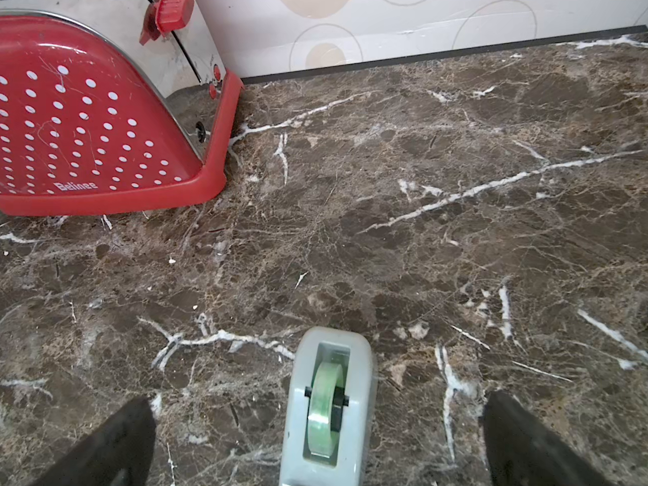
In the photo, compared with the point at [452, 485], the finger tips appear higher.
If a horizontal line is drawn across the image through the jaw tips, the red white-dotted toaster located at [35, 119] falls above it.
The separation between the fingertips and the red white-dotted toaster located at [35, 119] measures 31.2 centimeters.
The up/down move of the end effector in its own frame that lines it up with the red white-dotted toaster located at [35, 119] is 3.5 centimeters up.
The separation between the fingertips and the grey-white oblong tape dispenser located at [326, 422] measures 12.5 centimeters.
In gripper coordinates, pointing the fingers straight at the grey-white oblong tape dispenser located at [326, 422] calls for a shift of 0.4 centimeters right and 10.4 centimeters down.
